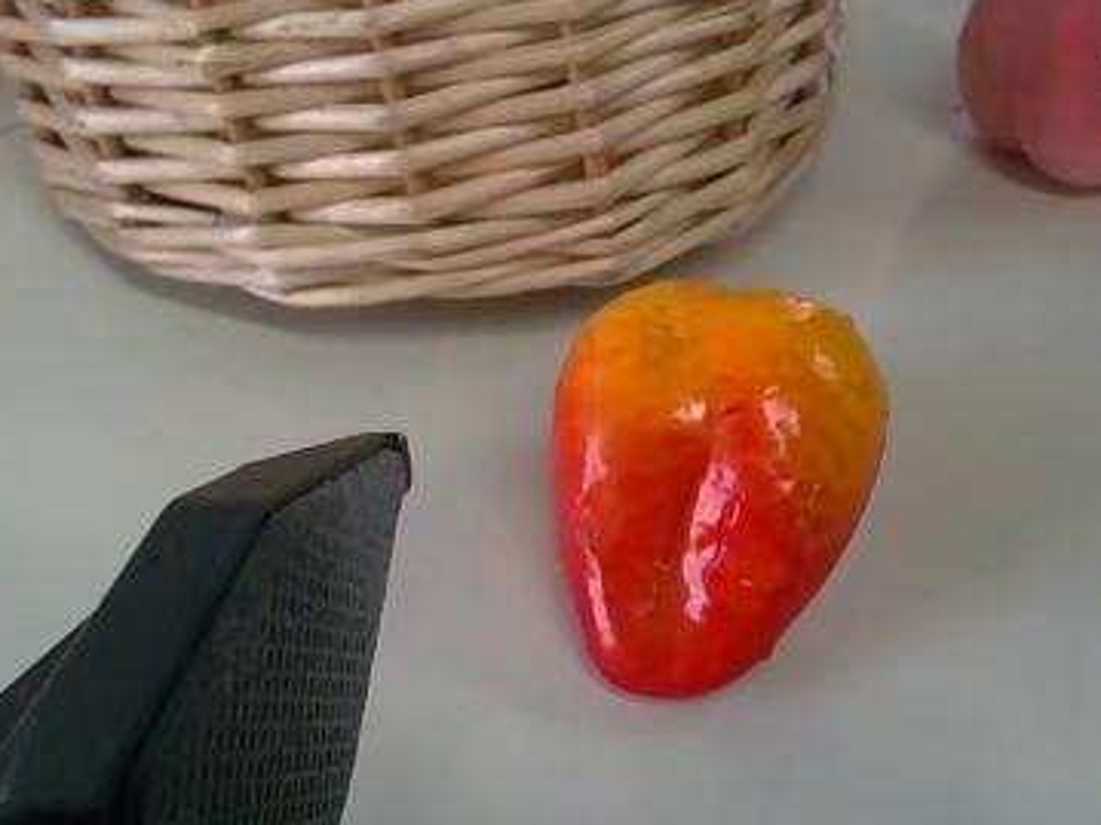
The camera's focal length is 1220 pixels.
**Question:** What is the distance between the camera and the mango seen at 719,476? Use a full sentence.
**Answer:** From the lens, the mango seen at 719,476 is about 18.2 cm away.

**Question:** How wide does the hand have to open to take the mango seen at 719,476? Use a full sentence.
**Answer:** To grasp the mango seen at 719,476, the gripper must open about 5.0 cm.

